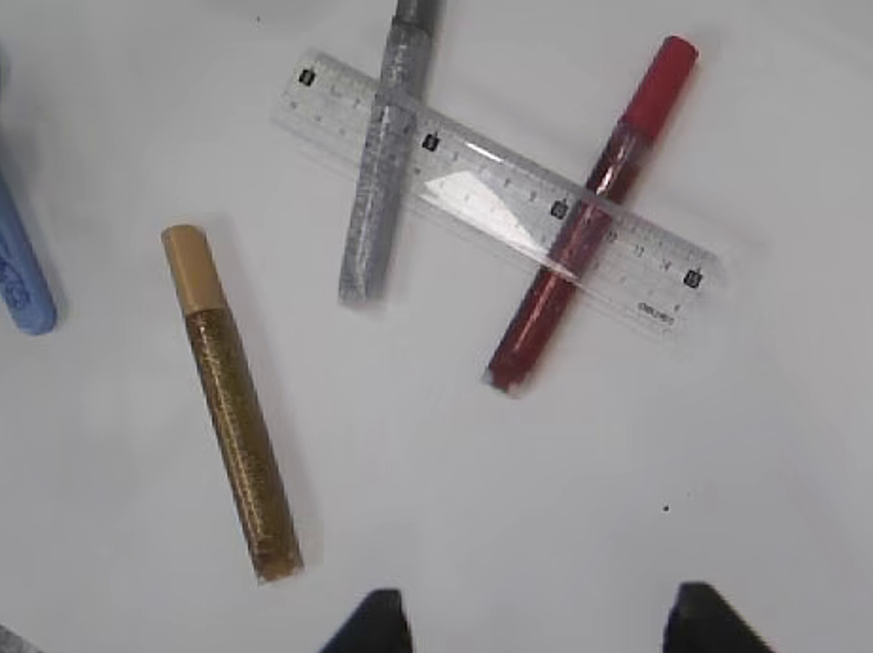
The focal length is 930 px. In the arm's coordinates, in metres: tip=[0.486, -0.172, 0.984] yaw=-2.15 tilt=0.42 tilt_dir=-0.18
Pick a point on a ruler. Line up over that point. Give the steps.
Ruler: pixel (646, 279)
Spot straight below the gripper: (619, 467)
Offset right in the picture ≈ 0.009 m
Offset up in the picture ≈ 0.063 m
Picture right, in the arm's axes = (cos(yaw), sin(yaw)) = (cos(-2.15), sin(-2.15)) = (-0.547, -0.837)
Picture up, in the arm's axes = (-sin(yaw), cos(yaw)) = (0.837, -0.547)
Move = offset right × picture right + offset up × picture up = 0.009 × (-0.547, -0.837) + 0.063 × (0.837, -0.547) = (0.048, -0.042) m
Target = tip + move = (0.486, -0.172) + (0.048, -0.042) = (0.534, -0.214) m
Length of the move = √(0.048² + (-0.042)²) = 0.064 m
Lined up already (within 0.02 m)? 0.064 ≥ 0.02, so no
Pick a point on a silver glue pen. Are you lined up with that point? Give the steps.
Silver glue pen: pixel (408, 52)
Spot straight below the gripper: (619, 467)
Offset right in the picture ≈ -0.073 m
Offset up in the picture ≈ 0.142 m
Picture right, in the arm's axes = (cos(yaw), sin(yaw)) = (cos(-2.15), sin(-2.15)) = (-0.547, -0.837)
Picture up, in the arm's axes = (-sin(yaw), cos(yaw)) = (0.837, -0.547)
Move = offset right × picture right + offset up × picture up = -0.073 × (-0.547, -0.837) + 0.142 × (0.837, -0.547) = (0.159, -0.017) m
Target = tip + move = (0.486, -0.172) + (0.159, -0.017) = (0.645, -0.189) m
Length of the move = √(0.159² + (-0.017)²) = 0.160 m
Lined up (within 0.02 m)? 0.160 ≥ 0.02, so no
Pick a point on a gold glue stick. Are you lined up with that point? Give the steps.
Gold glue stick: pixel (252, 468)
Spot straight below the gripper: (619, 467)
Offset right in the picture ≈ -0.127 m
Offset up in the picture ≈ -0.001 m
Picture right, in the arm's axes = (cos(yaw), sin(yaw)) = (cos(-2.15), sin(-2.15)) = (-0.547, -0.837)
Picture up, in the arm's axes = (-sin(yaw), cos(yaw)) = (0.837, -0.547)
Move = offset right × picture right + offset up × picture up = -0.127 × (-0.547, -0.837) + (-0.001) × (0.837, -0.547) = (0.069, 0.107) m
Target = tip + move = (0.486, -0.172) + (0.069, 0.107) = (0.555, -0.065) m
Length of the move = √(0.069² + 0.107²) = 0.127 m
Lined up (within 0.02 m)? 0.127 ≥ 0.02, so no
